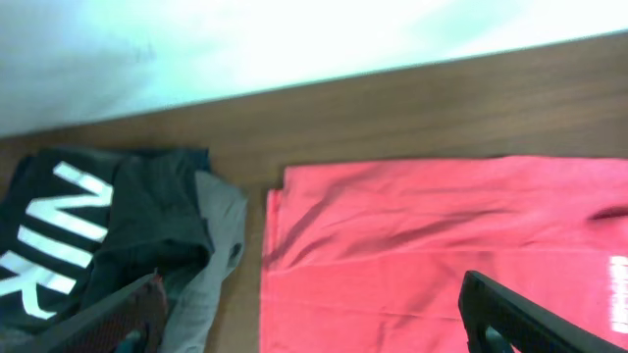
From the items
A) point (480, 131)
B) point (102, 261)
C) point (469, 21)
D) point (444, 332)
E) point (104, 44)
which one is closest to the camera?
point (102, 261)

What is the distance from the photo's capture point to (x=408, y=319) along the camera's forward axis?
421 mm

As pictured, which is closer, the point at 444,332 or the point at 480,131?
the point at 444,332

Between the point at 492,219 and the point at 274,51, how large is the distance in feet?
1.269

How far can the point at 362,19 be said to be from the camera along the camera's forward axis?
404 millimetres

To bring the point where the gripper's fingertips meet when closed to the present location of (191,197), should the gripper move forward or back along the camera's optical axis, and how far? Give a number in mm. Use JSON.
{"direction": "forward", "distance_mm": 285}

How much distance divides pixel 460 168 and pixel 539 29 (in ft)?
0.835

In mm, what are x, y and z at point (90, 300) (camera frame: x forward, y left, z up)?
(322, 229, -126)

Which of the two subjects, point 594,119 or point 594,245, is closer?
point 594,245

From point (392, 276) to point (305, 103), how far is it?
0.290 m

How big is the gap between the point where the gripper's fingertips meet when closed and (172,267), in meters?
0.301

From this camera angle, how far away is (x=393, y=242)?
1.470ft

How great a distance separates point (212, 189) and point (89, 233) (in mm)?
140

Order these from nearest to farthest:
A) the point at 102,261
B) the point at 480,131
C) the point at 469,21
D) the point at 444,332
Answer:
1. the point at 102,261
2. the point at 444,332
3. the point at 469,21
4. the point at 480,131

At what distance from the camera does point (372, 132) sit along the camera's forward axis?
494 mm

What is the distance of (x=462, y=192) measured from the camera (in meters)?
0.466

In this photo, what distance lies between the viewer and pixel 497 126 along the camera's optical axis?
19.37 inches

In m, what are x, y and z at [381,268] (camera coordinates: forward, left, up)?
(0.440, -0.091, -0.126)

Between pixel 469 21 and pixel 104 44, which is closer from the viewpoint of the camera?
pixel 104 44

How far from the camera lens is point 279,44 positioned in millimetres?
421

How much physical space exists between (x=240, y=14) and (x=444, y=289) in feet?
1.417

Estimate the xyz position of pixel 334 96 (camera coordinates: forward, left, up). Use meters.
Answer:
(0.511, -0.031, 0.129)

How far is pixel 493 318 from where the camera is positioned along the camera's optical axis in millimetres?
79

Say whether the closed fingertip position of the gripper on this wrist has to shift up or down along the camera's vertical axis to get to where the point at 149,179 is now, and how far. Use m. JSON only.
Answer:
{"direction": "up", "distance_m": 0.031}

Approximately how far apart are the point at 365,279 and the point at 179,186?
27.0 centimetres

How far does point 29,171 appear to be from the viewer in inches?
14.27

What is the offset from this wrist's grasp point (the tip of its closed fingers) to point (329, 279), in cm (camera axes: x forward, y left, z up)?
(34.2, -2.0, -10.7)
